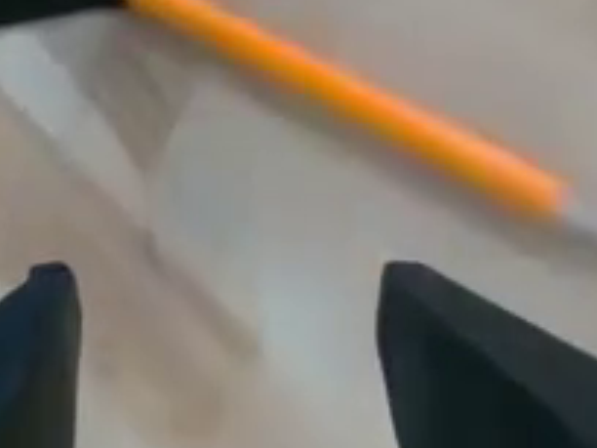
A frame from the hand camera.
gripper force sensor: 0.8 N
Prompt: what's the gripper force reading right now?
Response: The gripper force sensor reads 0.8 N.

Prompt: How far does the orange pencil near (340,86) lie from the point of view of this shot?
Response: In this image, the depth of the orange pencil near (340,86) is roughly 19.4 centimeters.

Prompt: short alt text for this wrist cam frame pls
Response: Blurry gripper view of a pale surface

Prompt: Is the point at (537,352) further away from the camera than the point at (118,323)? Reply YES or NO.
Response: NO.

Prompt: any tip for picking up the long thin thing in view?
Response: Grip across its narrow width, gently

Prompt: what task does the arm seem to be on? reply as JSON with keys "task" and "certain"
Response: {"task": "reaching for or moving near an orange stick-like object", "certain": false}

